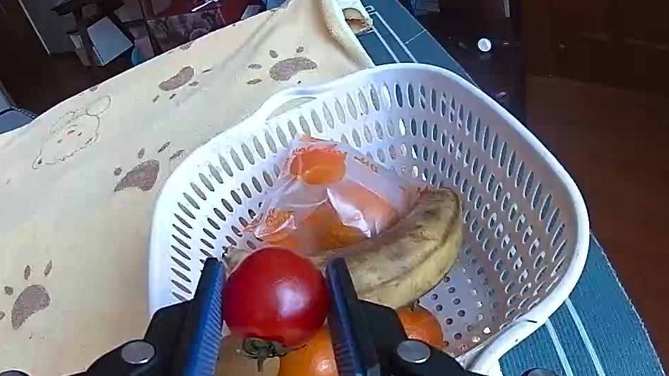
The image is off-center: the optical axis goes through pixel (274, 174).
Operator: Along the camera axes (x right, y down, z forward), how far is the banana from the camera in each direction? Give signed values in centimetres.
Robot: (4.9, 3.5, 14.9)
